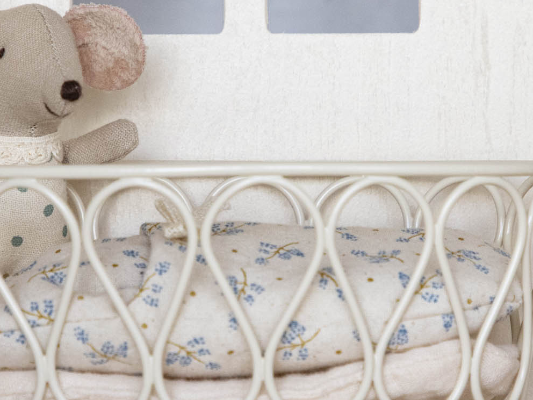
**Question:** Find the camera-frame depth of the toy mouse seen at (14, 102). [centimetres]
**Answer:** 32.1 centimetres or so.

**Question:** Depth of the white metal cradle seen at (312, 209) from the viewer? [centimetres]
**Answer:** Roughly 28.7 centimetres.

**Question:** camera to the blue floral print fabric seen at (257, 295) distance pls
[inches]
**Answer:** I'd estimate 11.5 inches.

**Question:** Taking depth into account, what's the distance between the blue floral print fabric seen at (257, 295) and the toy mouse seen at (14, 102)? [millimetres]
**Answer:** ~67 millimetres

